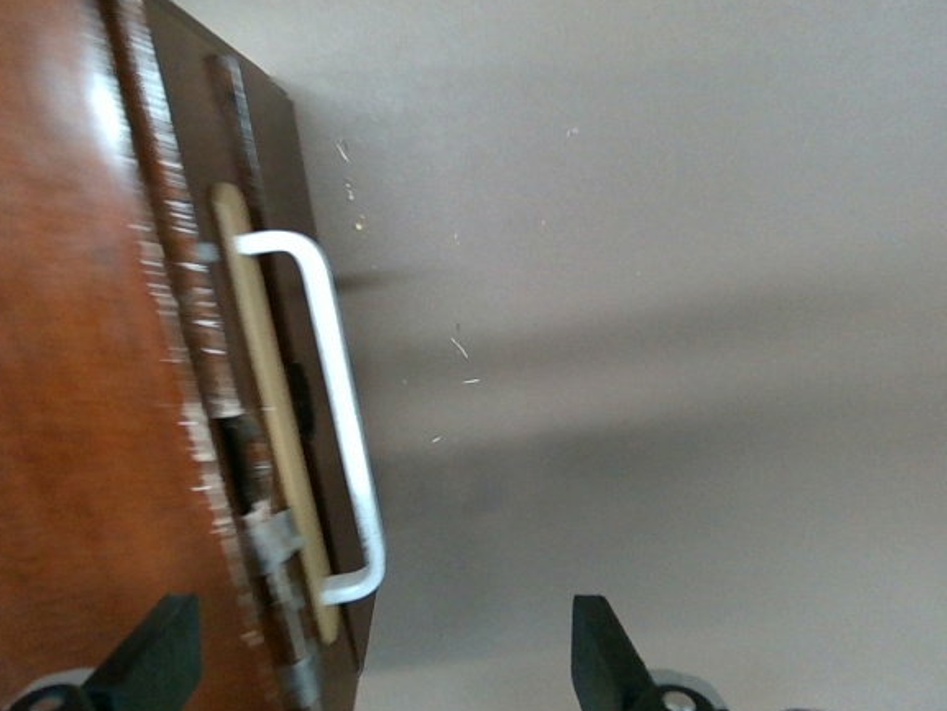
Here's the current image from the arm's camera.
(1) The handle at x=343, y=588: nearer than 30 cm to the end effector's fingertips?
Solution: yes
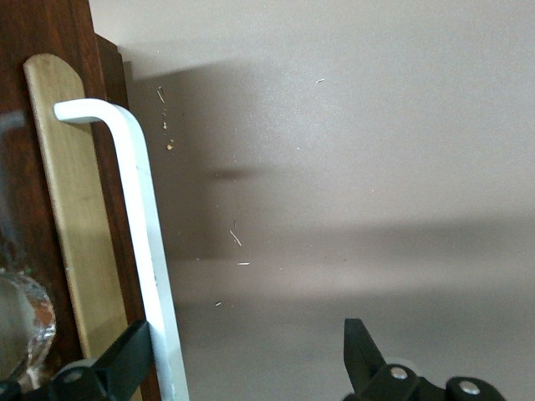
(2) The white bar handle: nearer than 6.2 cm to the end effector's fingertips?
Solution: no
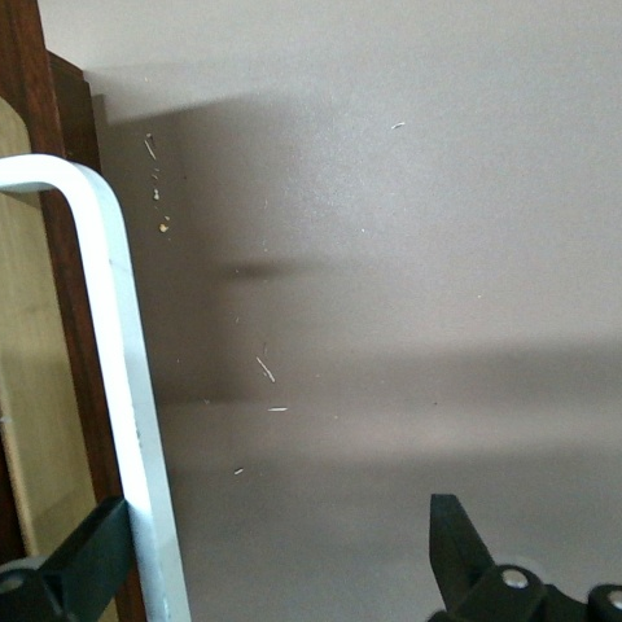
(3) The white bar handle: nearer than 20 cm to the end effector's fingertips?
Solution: yes
